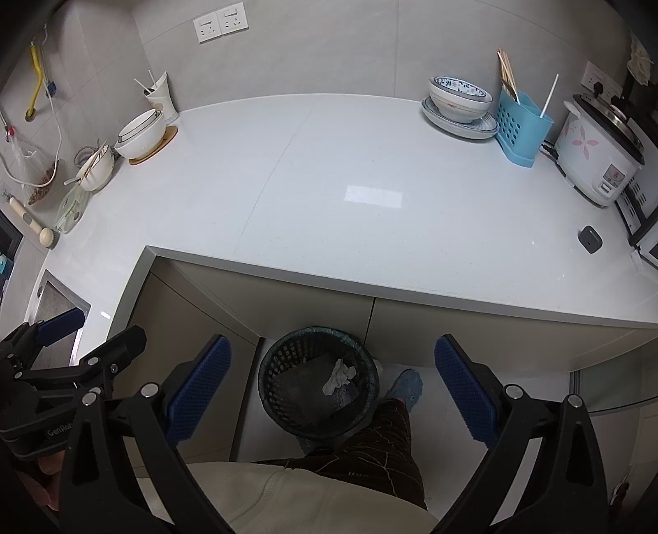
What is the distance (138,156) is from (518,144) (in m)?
0.960

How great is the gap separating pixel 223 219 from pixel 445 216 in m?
0.349

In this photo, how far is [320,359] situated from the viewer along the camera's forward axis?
72.8cm

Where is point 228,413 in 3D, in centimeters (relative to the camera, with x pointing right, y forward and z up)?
(-40.4, 79.2, -55.6)

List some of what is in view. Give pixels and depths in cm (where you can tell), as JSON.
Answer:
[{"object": "blue utensil holder", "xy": [520, 123], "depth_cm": 35.2}, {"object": "rice cooker", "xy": [601, 156]}]

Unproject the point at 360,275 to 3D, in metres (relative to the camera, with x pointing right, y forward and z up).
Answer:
(0.032, 0.316, -0.009)

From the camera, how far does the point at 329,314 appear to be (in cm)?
51.8

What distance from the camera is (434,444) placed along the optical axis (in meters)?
0.836

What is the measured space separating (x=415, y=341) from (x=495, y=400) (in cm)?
52.9

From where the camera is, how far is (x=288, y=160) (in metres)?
0.438

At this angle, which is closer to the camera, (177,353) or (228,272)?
(228,272)

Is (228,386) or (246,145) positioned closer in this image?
(246,145)

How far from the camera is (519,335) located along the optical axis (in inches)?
15.30

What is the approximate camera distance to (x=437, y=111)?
47.1 cm

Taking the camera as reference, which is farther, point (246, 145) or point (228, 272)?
point (246, 145)

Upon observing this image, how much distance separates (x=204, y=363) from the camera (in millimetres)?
83

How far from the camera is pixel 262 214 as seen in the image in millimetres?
376

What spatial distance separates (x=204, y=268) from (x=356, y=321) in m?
0.322
